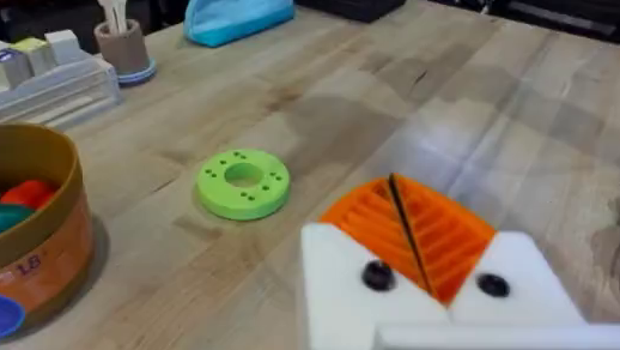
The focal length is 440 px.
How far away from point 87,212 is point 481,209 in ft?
1.15

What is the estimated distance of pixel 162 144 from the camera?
47.8cm

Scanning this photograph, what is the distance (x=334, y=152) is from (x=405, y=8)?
1.706 feet

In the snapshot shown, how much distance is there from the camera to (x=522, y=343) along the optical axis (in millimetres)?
90

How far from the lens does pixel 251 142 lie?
0.49 meters

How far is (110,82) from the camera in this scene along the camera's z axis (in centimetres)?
51.3

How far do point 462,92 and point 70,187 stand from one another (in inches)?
20.25

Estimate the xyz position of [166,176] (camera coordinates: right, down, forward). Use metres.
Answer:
(-0.146, 0.002, 0.435)

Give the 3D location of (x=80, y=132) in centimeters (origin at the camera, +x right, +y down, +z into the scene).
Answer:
(-26.4, -4.9, 48.4)

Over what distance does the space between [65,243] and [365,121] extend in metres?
0.36

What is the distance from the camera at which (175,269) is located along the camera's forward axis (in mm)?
348

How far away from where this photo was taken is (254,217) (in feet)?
1.29

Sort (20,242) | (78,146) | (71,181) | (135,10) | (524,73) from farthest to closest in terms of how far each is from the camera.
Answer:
(135,10), (524,73), (78,146), (71,181), (20,242)

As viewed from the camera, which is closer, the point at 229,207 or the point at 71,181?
the point at 71,181

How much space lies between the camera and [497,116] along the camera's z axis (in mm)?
572

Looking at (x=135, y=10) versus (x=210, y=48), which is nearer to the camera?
(x=210, y=48)

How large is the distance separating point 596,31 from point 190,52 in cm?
154.3

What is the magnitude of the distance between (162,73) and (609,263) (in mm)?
559

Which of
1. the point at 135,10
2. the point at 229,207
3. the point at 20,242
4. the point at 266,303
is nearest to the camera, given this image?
the point at 20,242

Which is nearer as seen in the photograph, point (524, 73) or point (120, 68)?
point (120, 68)

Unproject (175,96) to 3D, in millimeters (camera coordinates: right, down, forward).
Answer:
(-177, -103, 559)

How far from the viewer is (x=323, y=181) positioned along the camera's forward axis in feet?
1.47

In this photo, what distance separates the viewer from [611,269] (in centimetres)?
38.5
